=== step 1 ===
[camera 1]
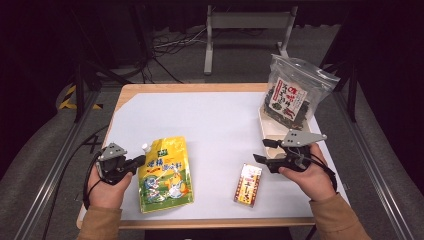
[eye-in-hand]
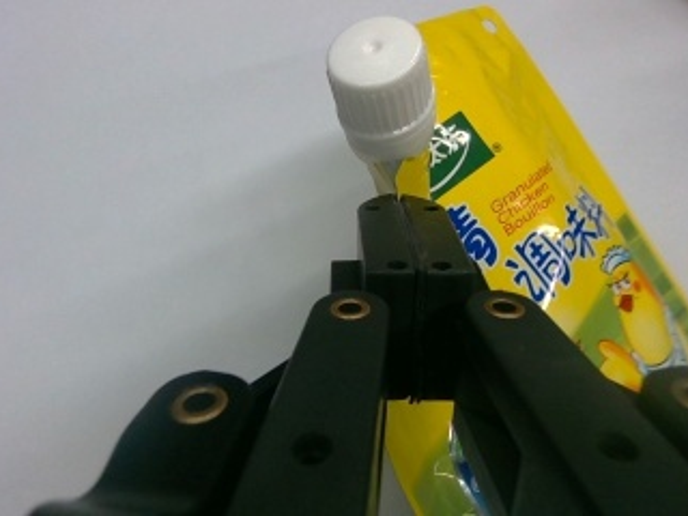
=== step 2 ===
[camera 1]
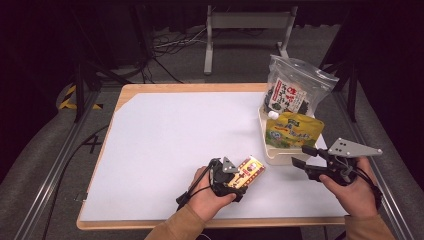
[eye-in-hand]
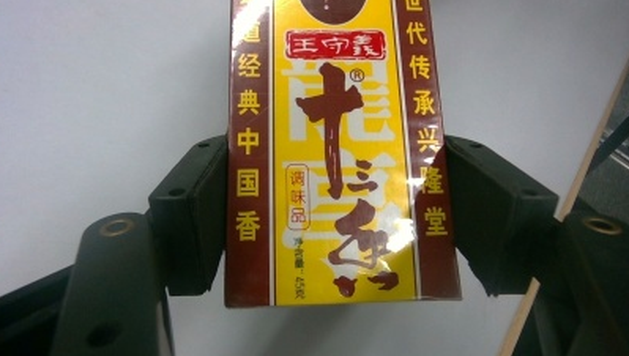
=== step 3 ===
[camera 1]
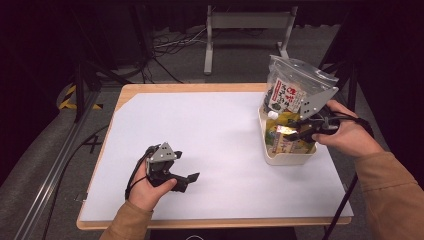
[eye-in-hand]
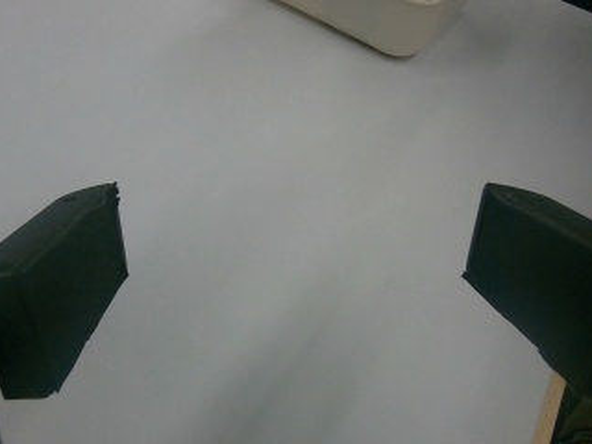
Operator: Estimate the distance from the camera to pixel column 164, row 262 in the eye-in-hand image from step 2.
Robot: 0.067m
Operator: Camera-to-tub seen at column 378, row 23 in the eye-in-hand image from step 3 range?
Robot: 0.300m
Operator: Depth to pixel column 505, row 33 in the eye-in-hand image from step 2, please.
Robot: 0.199m
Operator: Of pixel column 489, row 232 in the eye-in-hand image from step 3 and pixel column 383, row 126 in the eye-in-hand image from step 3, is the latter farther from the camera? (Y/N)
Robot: Y
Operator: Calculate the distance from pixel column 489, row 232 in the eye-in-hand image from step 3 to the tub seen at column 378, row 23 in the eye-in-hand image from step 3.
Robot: 0.259m
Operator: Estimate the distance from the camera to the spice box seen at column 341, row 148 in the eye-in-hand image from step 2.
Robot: 0.080m
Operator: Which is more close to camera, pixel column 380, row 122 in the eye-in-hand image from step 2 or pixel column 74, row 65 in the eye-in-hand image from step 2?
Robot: pixel column 380, row 122 in the eye-in-hand image from step 2
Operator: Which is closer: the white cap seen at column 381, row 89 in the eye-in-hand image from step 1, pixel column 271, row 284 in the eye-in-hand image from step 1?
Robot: the white cap seen at column 381, row 89 in the eye-in-hand image from step 1
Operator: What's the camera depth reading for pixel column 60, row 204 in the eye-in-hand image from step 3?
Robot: 0.080m
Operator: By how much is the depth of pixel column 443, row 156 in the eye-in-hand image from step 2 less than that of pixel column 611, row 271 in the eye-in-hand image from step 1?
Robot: 0.073m
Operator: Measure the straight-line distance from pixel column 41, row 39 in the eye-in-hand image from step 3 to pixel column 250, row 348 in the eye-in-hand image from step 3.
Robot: 0.265m
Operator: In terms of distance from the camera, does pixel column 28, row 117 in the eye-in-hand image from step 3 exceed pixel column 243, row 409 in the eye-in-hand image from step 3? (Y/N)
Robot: Y
